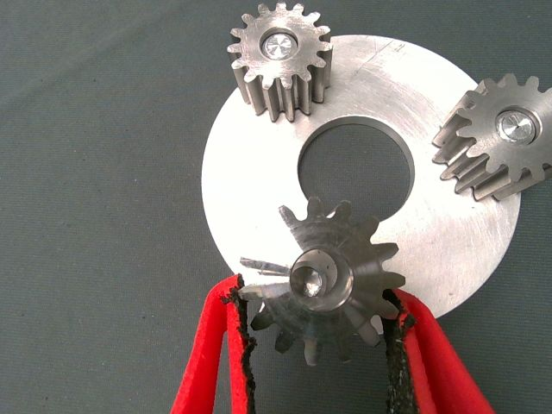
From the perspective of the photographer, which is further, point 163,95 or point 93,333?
point 163,95

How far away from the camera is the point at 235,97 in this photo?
15.7cm

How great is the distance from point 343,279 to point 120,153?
0.429 feet

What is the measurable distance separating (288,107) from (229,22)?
0.232 feet

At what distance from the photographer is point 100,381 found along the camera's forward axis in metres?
0.139

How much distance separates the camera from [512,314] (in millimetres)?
135

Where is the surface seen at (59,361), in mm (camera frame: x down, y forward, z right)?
(65, 142, -95)

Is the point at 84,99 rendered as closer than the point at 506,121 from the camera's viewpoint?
No

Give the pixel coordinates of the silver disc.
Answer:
(259, 172)

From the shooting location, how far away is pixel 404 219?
140 mm

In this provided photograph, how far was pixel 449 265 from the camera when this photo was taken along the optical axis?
136mm

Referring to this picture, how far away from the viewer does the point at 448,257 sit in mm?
136

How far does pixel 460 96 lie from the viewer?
0.494 ft

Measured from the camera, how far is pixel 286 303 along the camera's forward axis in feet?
0.260

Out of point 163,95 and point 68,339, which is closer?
point 68,339

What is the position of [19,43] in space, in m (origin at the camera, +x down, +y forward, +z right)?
(-0.091, 0.181, -0.143)

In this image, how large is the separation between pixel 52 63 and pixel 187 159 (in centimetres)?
9.6

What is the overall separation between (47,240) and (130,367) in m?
0.071
